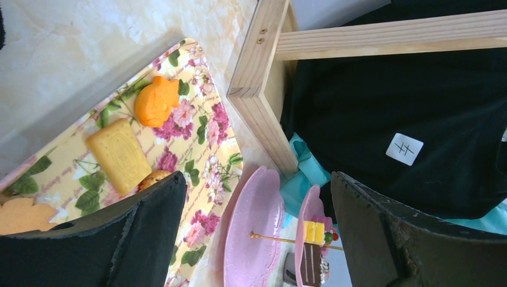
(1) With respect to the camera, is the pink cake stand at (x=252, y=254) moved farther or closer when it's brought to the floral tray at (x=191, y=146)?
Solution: closer
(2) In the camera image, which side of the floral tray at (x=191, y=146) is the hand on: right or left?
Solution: right
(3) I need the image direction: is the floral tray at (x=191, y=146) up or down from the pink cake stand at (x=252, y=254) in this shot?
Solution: up
